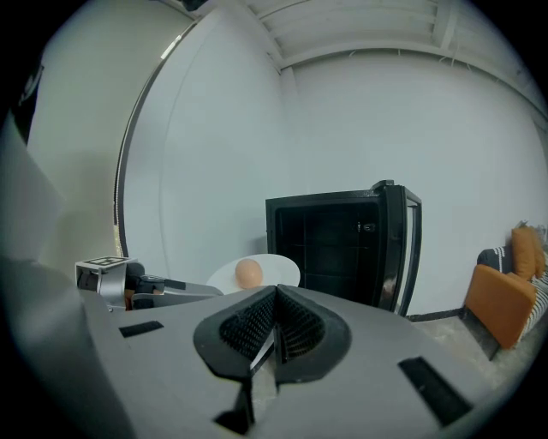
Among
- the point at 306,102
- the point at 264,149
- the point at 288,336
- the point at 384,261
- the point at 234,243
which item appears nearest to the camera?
the point at 288,336

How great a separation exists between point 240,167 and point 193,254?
424mm

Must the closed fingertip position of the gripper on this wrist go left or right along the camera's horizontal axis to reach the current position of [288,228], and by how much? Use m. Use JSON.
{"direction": "right", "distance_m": 0.062}

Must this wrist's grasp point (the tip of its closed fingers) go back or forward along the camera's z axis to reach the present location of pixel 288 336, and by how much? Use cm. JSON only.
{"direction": "back", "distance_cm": 2.5}

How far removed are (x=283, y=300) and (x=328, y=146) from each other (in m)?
1.14

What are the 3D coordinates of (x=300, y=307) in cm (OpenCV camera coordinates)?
(1.6, 5.7, 7.4)

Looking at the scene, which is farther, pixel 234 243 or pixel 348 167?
pixel 348 167

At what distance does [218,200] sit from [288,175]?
0.74 meters

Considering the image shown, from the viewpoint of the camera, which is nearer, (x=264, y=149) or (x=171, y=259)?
(x=171, y=259)

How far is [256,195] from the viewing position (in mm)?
689

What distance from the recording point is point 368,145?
77.6 cm

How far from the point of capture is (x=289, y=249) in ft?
1.79

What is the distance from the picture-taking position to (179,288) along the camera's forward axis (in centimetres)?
11.2

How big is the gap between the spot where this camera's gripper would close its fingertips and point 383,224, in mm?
324

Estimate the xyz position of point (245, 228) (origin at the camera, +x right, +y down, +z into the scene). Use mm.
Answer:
(-146, 42, 610)

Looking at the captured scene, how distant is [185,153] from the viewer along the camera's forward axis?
0.35 m

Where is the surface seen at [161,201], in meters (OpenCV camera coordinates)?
(-0.322, -0.050, 0.293)

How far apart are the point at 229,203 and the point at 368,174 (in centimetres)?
95.2

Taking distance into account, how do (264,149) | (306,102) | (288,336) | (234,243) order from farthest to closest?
(306,102)
(264,149)
(234,243)
(288,336)

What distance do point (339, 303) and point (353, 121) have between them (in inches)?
50.06

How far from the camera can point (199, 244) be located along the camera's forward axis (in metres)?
0.41

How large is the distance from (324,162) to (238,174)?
0.72m

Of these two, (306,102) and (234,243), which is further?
(306,102)

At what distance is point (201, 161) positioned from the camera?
1.320 ft

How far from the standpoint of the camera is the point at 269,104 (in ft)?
2.69

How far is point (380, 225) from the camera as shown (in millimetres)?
280

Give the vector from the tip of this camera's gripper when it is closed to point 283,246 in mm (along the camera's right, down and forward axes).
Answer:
(38, 50, 383)
